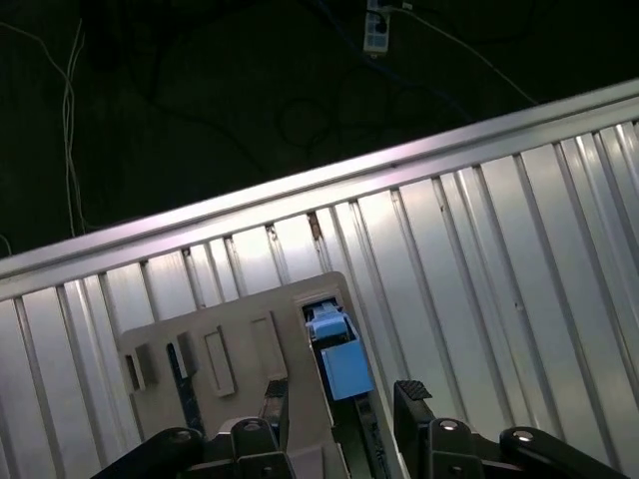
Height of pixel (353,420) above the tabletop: 15 centimeters
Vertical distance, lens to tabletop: 36 centimeters
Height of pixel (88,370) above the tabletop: 0 centimeters
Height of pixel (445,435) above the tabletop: 25 centimeters
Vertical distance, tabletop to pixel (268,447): 25 centimeters
